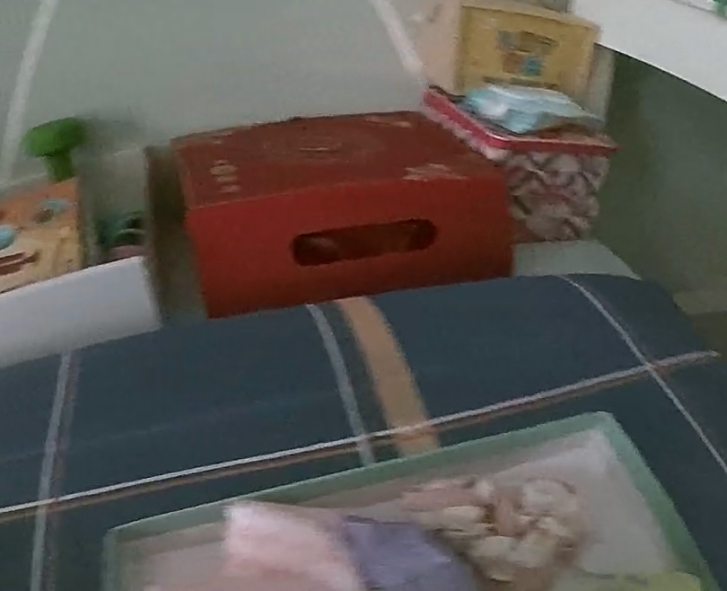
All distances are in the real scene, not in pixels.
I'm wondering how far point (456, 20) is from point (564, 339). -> Approximately 16.9 inches
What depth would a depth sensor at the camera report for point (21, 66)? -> Approximately 22.3 inches
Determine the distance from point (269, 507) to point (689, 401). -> Approximately 12.9 inches
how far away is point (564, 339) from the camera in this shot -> Approximately 16.8 inches
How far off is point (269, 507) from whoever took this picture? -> Approximately 9.7 inches
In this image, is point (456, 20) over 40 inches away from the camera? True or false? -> False
